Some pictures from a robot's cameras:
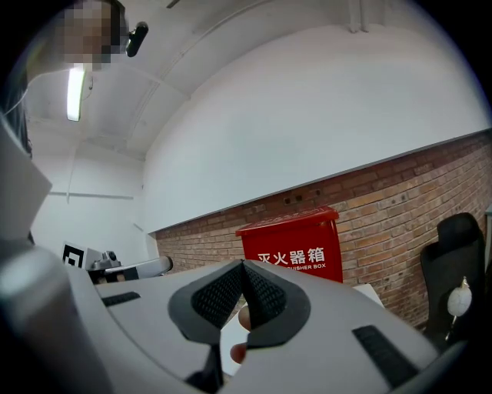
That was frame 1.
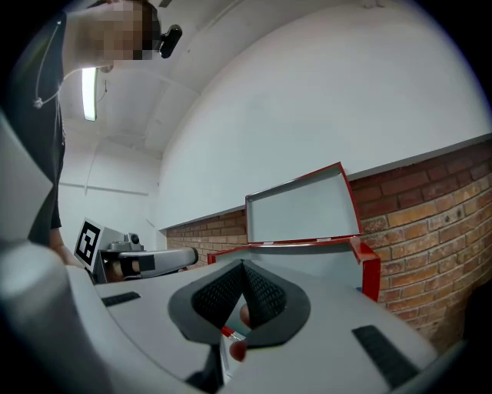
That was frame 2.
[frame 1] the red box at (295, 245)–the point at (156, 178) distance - 193.9cm
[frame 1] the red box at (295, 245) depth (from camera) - 32.7cm
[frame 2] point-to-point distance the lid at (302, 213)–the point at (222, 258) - 27.0cm
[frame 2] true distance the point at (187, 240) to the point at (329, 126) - 150.5cm
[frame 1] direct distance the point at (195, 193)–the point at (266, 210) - 62.2cm
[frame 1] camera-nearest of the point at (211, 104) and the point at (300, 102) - the point at (300, 102)
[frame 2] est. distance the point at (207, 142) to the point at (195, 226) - 81.0cm
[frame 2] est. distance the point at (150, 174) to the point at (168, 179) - 97.2cm
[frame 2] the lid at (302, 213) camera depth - 33.4cm
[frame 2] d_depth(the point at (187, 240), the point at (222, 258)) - 92.0cm
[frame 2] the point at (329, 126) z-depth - 30.9cm
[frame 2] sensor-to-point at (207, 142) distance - 83.6cm
